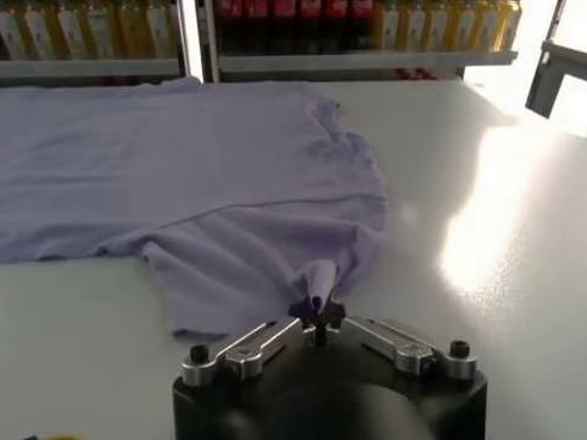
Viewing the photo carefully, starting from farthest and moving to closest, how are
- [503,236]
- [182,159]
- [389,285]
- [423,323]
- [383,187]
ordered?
[182,159]
[383,187]
[503,236]
[389,285]
[423,323]

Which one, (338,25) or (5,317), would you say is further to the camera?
(338,25)

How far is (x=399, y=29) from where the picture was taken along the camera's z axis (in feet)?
3.614

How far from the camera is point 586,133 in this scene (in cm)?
215.2

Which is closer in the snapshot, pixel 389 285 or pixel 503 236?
pixel 389 285

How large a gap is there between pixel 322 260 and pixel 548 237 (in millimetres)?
178

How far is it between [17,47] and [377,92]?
3.191 ft

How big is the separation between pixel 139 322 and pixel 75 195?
167 mm

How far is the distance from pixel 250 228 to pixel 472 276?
0.522ft

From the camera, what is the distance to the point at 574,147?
1.405ft

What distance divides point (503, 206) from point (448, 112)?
9.09 inches

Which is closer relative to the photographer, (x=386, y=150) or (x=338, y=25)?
(x=386, y=150)

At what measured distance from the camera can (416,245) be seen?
0.936ft

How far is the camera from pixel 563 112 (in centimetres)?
206.8

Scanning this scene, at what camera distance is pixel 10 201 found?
33.1cm

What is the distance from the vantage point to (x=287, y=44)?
1103mm

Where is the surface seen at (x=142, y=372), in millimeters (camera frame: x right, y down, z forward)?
(-75, 76, 200)

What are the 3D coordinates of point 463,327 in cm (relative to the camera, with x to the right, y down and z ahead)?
(9.7, 6.1, 22.2)

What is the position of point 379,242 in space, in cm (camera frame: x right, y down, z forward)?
(6.2, 1.6, 28.1)

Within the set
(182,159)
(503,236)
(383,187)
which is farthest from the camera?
(182,159)

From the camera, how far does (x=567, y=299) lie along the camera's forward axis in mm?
239

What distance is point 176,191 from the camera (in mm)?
343

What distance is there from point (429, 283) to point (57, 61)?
1.147m
